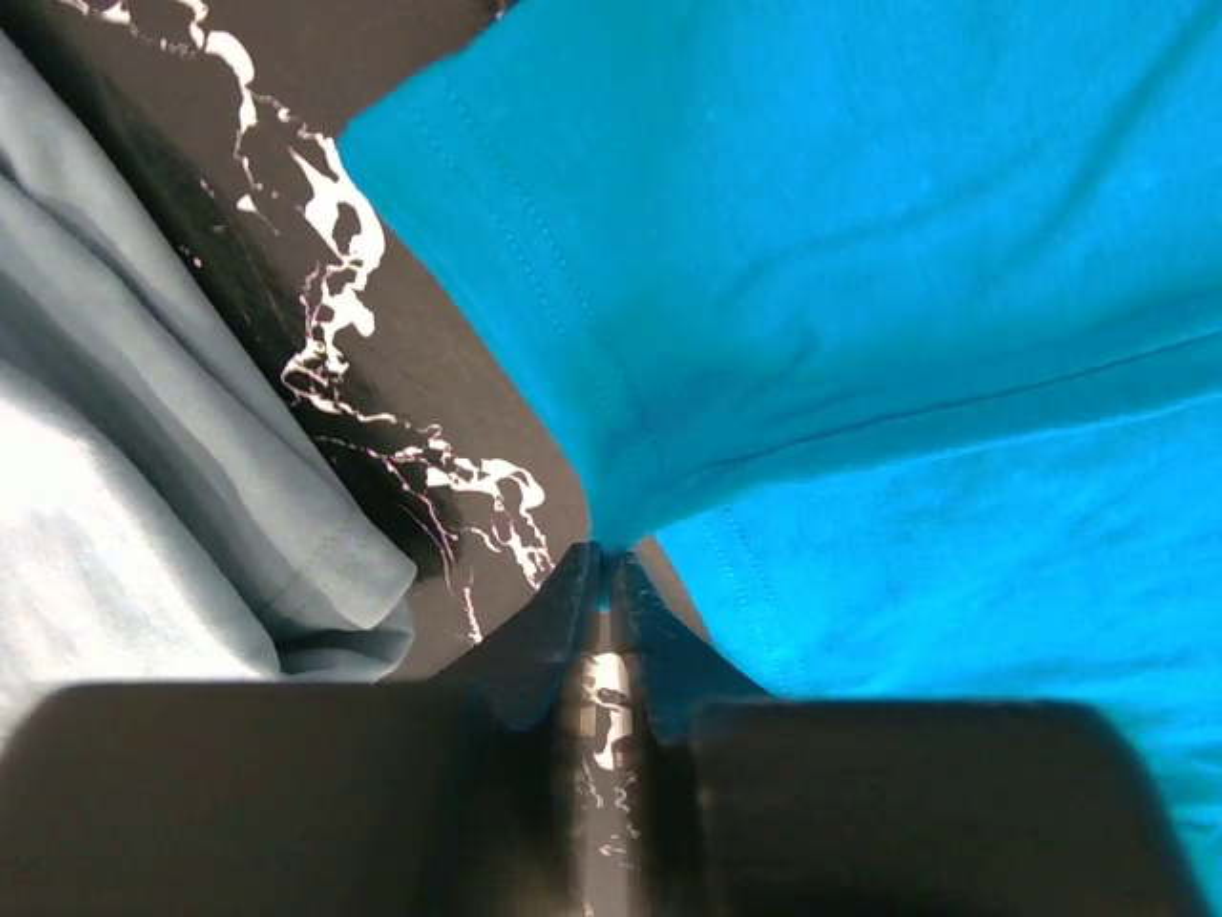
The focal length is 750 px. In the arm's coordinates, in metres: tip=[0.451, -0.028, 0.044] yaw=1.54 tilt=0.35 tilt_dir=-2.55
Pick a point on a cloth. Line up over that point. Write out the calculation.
Cloth: pixel (184, 539)
Spot straight below the gripper: (621, 512)
Gap right in the picture ≈ -0.096 m
Gap up in the picture ≈ -0.008 m
Picture right, in the arm's axes = (cos(yaw), sin(yaw)) = (cos(1.54), sin(1.54)) = (0.031, 1.000)
Picture up, in the arm's axes = (-sin(yaw), cos(yaw)) = (-1.000, 0.031)
Move = gap right × picture right + gap up × picture up = -0.096 × (0.031, 1.000) + (-0.008) × (-1.000, 0.031) = (0.005, -0.096) m
Goal = tip + move = (0.451, -0.028) + (0.005, -0.096) = (0.456, -0.124) m
Distance to move = √(0.005² + (-0.096)²) = 0.096 m
Lined up already (within 0.02 m)? 0.096 ≥ 0.02, so no
